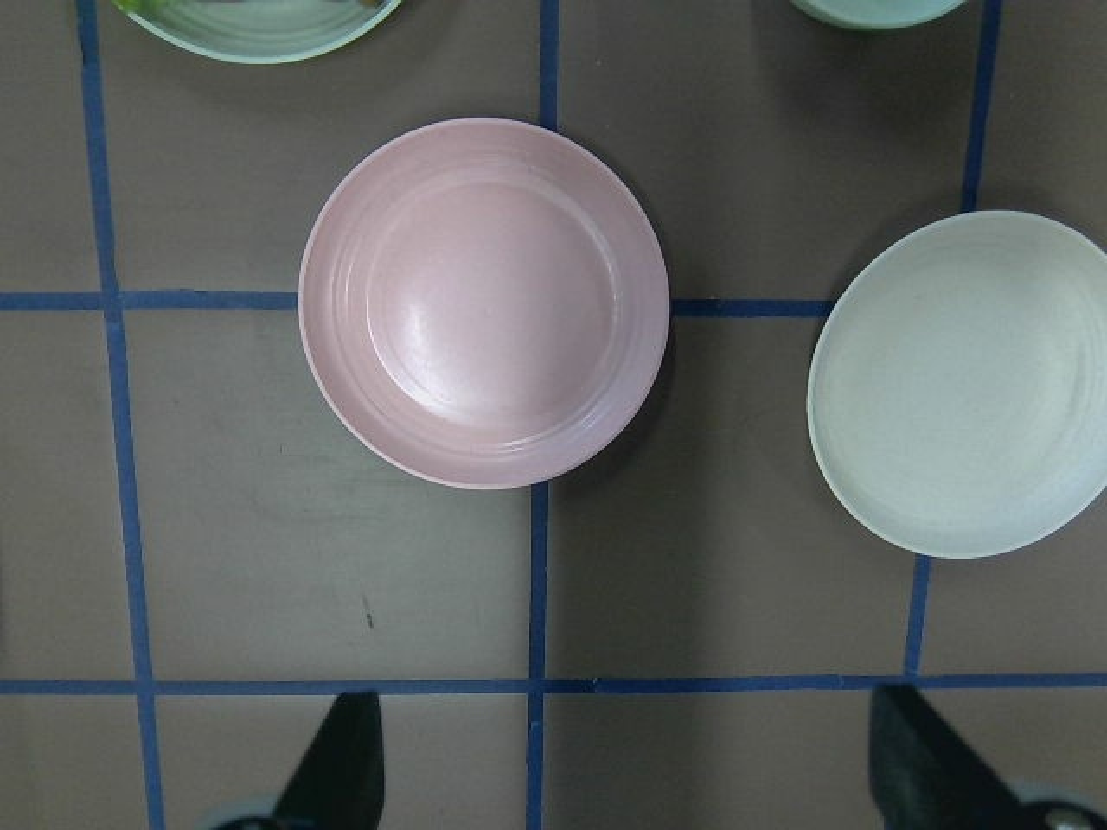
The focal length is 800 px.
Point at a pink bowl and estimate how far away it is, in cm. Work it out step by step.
Pixel: (486, 286)
Opposite edges: (300, 303), (668, 303)
Apparent span = 668 - 300 = 368 px
Physical span ≈ 20.2 cm
Distance from the camera = focal length × physical span / apparent span = 800 × 20.2 / 368 = 43.9 cm
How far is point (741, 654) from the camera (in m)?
0.512
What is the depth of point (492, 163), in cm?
43.6
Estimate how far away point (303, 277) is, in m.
0.430
